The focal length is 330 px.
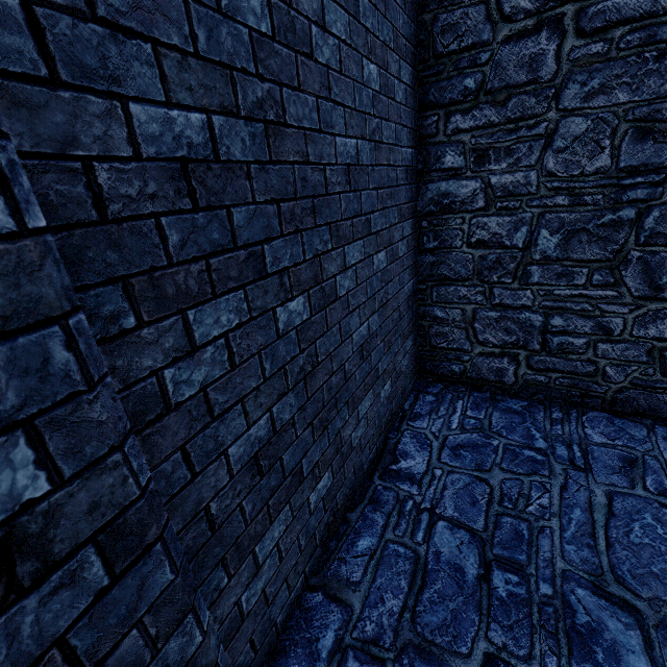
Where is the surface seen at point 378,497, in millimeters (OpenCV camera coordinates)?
(451, 1631, 3314)

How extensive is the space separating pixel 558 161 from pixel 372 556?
4181 millimetres

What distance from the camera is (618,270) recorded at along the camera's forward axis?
3531 millimetres

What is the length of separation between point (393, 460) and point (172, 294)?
3.17 m

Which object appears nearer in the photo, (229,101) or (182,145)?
(182,145)

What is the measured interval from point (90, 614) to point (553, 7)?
502cm

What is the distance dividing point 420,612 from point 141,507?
7.78ft

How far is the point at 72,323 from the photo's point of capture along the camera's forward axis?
80cm

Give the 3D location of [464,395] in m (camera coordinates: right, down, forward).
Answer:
(1.85, 0.88, 4.72)

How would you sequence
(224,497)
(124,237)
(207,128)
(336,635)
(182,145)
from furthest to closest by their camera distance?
1. (336,635)
2. (224,497)
3. (207,128)
4. (182,145)
5. (124,237)

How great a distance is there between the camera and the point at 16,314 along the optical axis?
697 millimetres

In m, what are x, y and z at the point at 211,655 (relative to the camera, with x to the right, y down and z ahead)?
(-0.48, 1.27, 1.32)

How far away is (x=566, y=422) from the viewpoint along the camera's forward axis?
13.2 feet

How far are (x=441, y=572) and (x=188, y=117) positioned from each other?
3.35 metres

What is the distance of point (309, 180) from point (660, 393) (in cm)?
452

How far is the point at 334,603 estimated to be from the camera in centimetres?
250

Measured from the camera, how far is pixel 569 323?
12.9ft

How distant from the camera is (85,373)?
82cm

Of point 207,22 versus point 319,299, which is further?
point 319,299

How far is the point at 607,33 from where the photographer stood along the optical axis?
293 centimetres

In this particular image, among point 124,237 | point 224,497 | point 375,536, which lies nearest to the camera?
point 124,237

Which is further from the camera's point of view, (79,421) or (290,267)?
(290,267)

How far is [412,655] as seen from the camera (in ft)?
7.16
